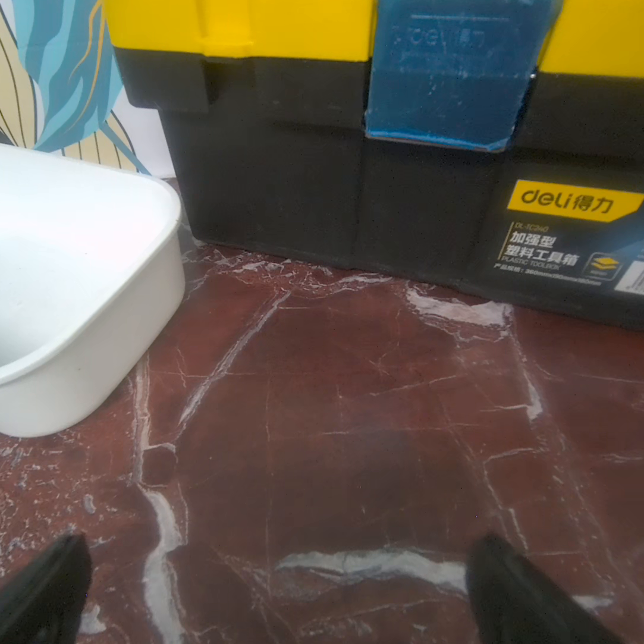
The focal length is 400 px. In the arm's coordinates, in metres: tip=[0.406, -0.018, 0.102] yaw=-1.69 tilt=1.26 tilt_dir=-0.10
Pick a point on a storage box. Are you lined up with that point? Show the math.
Storage box: pixel (580, 144)
Going straight down, the gripper lands at: (287, 636)
Gap right in the image ~ 0.130 m
Gap up in the image ~ 0.141 m
Image right, in the arm's axes = (cos(yaw), sin(yaw)) = (cos(-1.69), sin(-1.69)) = (-0.119, -0.993)
Image up, in the arm's axes = (-sin(yaw), cos(yaw)) = (0.993, -0.119)
Move = gap right * image right + gap up * image up = 0.130 * (-0.119, -0.993) + 0.141 * (0.993, -0.119) = (0.125, -0.146) m
Target = tip + move = (0.406, -0.018) + (0.125, -0.146) = (0.531, -0.164) m
Length of the move = sqrt(0.125**2 + (-0.146)**2) = 0.192 m
Lined up (within 0.02 m)? 0.192 >= 0.02, so no
